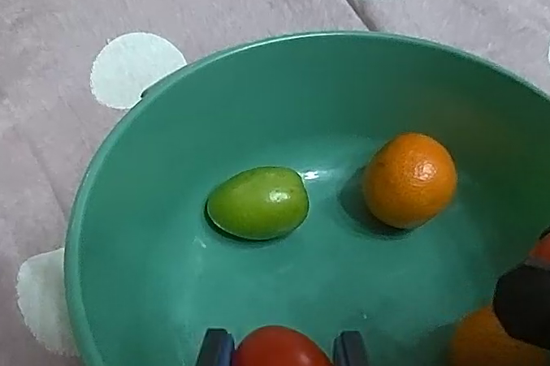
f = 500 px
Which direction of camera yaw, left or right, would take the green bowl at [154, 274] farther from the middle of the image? right
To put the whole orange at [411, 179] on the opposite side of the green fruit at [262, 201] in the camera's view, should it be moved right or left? left
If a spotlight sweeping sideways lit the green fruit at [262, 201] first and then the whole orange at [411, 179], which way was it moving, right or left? right
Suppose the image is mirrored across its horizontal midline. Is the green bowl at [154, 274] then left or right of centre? left
